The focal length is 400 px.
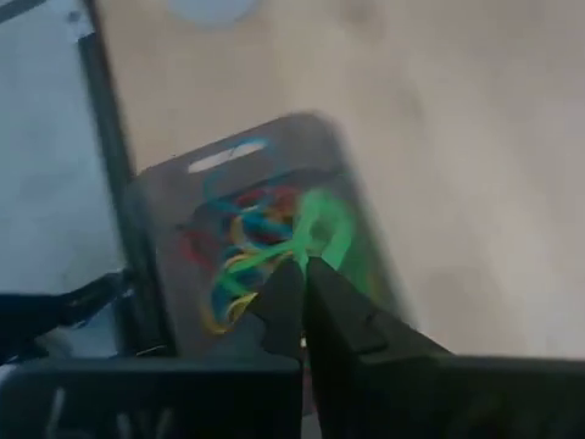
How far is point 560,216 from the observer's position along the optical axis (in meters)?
0.283

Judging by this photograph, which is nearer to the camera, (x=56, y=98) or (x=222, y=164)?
(x=222, y=164)

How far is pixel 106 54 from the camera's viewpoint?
1.122 ft

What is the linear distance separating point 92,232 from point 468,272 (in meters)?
0.291

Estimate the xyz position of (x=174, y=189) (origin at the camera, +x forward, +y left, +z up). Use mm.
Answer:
(279, 85, 22)

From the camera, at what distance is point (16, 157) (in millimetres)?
338

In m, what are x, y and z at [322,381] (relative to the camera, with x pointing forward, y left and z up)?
(0.079, -0.006, -0.032)

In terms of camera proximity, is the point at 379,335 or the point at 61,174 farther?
the point at 61,174

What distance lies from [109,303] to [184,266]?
0.062 metres

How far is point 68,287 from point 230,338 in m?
0.306

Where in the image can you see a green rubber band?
(321, 232)

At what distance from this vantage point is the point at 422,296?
0.285 meters

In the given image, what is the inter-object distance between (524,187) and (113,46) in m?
0.351

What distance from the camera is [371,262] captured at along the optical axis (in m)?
0.291

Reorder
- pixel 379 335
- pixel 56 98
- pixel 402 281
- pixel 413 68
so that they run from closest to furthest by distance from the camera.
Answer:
pixel 379 335, pixel 402 281, pixel 413 68, pixel 56 98

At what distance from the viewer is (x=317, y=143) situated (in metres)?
0.310

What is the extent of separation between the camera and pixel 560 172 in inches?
11.32

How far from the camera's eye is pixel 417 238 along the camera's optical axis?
0.955 ft
